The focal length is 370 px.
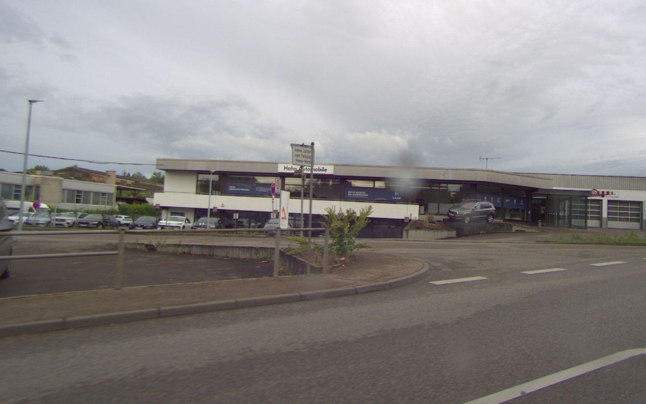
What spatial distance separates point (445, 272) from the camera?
26.4 feet

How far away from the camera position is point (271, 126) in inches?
450

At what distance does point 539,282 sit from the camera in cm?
712

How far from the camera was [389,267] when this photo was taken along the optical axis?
7881mm

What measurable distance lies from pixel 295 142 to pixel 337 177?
2949cm

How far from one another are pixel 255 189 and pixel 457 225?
19.2m

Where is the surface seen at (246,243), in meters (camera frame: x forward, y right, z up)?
(15.19, -3.11, -1.62)

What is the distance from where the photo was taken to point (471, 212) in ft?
97.3

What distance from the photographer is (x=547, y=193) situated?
39731 mm

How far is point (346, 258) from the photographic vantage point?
28.8 feet

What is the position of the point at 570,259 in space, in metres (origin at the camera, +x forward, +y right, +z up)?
(10.29, 6.85, -1.52)

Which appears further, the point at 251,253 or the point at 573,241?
the point at 573,241

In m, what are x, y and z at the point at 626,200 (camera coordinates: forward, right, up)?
(41.11, 33.64, 0.18)

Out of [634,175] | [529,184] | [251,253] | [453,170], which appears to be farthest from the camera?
[634,175]

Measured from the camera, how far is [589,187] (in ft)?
111

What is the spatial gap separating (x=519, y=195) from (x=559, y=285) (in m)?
33.2

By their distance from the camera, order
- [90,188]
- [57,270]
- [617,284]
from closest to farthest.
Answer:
[617,284], [57,270], [90,188]

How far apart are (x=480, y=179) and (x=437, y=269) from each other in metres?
28.1

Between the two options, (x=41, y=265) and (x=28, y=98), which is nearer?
(x=41, y=265)

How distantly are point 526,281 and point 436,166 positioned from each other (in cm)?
2678

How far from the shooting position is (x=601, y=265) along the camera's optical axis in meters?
9.34

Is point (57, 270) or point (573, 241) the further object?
point (573, 241)

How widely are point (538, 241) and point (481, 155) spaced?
29761mm
